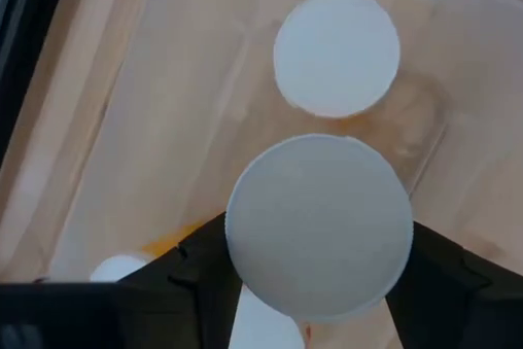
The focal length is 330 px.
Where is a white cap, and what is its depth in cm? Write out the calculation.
Pixel: (319, 218)
Edge pixels: (277, 144), (360, 310)
Size in the image = sqrt((360 - 277)^2 + (310 - 144)^2) = 186 px
True size: about 4.5 cm
Distance from the camera = focal length * true size / size in the image = 330 * 4.5 / 186 = 8.0 cm
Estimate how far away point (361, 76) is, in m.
0.113
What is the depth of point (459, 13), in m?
0.166
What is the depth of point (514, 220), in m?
0.170
